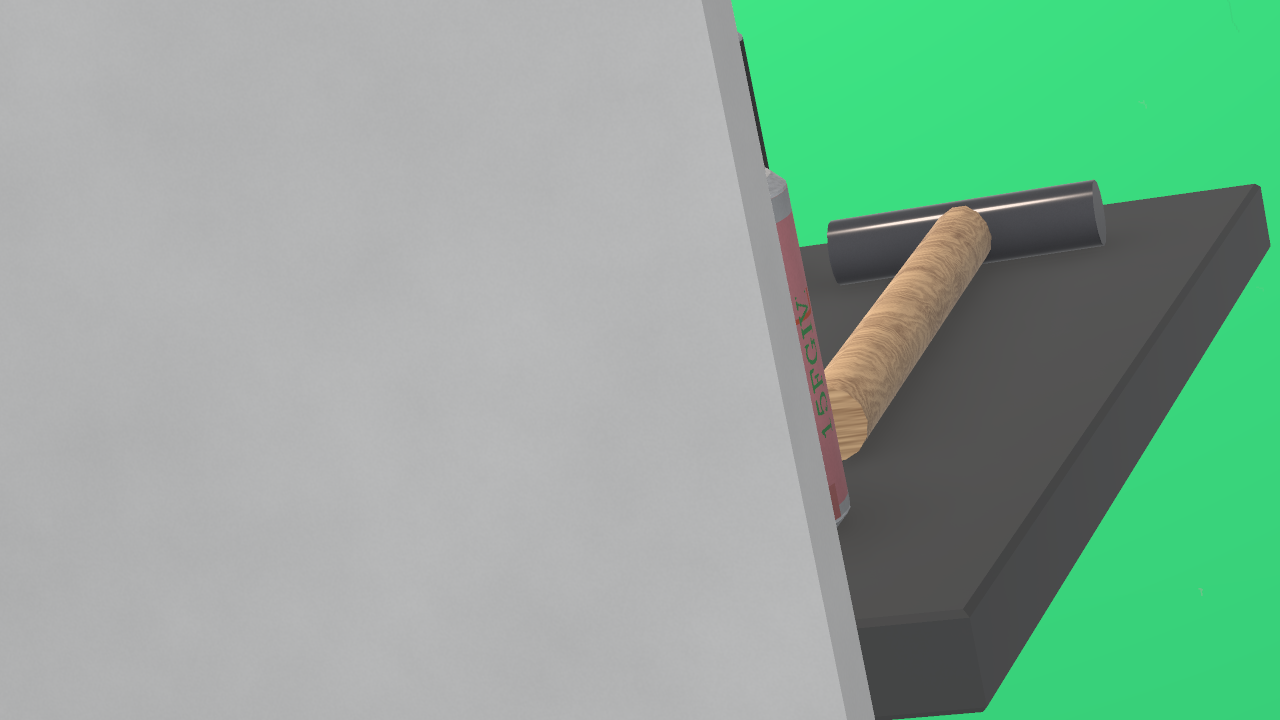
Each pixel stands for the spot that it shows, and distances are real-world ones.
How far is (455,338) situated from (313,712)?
0.105 meters

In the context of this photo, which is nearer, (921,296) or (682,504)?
(682,504)

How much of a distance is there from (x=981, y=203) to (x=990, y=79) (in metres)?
0.452

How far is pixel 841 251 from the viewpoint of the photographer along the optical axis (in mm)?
1355

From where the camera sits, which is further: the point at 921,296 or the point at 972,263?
the point at 972,263

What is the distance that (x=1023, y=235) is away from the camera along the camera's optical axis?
133.5 centimetres

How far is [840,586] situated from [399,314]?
120 mm

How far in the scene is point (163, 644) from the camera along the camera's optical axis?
81.3cm

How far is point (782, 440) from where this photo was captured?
0.747m

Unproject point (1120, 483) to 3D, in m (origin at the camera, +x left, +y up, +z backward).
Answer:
(-0.158, -0.041, -1.091)

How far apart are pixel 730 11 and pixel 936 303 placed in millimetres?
485

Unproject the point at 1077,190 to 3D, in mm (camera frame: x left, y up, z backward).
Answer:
(-175, 68, -1331)

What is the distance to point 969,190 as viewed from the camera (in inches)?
71.04

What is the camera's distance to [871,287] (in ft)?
4.438

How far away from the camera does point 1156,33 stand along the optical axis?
1.749 m

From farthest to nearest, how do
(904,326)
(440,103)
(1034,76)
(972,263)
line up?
(1034,76), (972,263), (904,326), (440,103)

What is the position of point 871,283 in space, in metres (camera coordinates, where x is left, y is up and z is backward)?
(-0.095, 0.031, -1.361)

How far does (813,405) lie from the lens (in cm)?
99.3

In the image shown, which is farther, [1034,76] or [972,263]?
[1034,76]

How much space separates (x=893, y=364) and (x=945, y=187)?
68.7 centimetres

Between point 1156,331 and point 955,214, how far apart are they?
17.1 centimetres

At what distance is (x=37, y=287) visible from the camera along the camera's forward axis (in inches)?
31.40

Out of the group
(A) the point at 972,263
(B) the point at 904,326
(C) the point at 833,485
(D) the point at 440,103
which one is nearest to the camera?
(D) the point at 440,103
